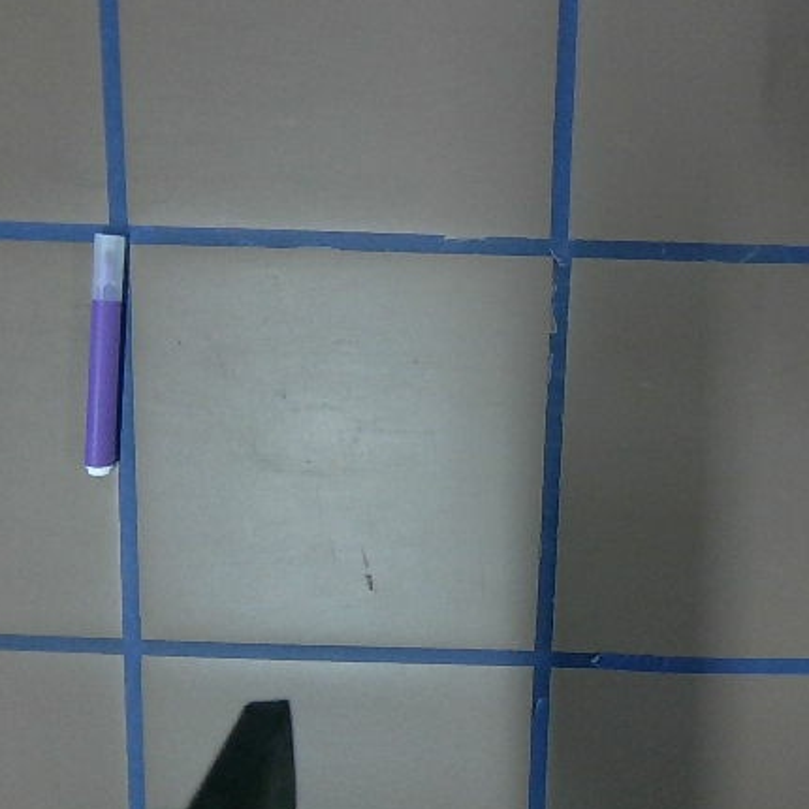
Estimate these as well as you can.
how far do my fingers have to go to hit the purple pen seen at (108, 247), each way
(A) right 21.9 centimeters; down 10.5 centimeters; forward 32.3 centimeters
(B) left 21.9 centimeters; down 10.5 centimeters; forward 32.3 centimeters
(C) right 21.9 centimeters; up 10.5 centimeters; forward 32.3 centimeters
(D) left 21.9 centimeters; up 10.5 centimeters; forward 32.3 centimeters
(D)
